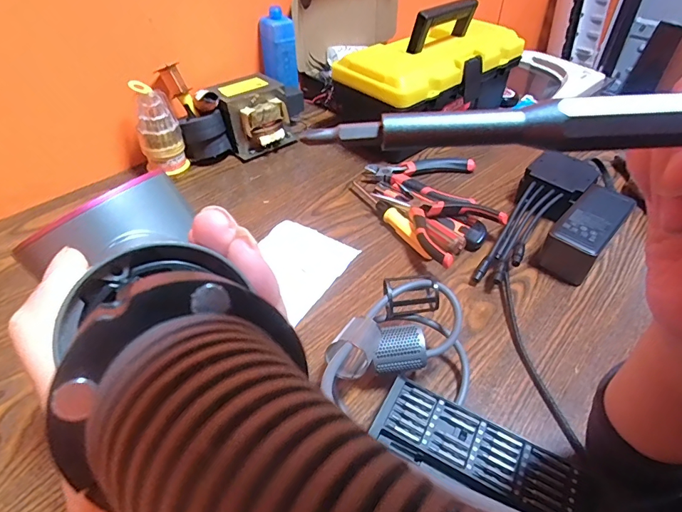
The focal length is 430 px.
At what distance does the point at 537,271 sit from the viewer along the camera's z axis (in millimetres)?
453

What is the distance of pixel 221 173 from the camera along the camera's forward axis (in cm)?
59.5

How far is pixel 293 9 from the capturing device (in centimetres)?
64.5

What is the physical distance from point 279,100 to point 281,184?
0.123 m

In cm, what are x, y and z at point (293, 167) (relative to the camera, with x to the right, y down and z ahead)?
(-6.5, -12.5, 61.1)

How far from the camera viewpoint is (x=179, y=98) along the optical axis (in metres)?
0.571

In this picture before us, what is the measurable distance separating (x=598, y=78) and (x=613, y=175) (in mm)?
542

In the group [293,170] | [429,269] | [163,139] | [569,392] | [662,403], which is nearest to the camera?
[662,403]

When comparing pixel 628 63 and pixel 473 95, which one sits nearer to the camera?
pixel 473 95

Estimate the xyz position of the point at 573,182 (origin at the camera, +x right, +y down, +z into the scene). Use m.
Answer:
(0.276, -0.088, 0.490)

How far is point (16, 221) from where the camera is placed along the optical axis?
52.1 centimetres

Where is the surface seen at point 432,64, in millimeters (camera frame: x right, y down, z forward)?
(125, -260, 574)

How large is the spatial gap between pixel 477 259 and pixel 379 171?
0.612 feet

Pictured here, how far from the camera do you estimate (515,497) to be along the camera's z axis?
0.286 meters

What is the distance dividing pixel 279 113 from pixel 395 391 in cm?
42.4

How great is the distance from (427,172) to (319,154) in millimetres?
163

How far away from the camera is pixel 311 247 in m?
0.484

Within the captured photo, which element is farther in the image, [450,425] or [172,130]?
[172,130]

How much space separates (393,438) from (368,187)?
0.337 m

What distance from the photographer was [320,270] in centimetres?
46.0

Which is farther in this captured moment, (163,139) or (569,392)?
(163,139)

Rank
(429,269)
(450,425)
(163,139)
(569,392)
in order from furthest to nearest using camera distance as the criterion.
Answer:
1. (163,139)
2. (429,269)
3. (569,392)
4. (450,425)

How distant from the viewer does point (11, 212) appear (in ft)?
1.734
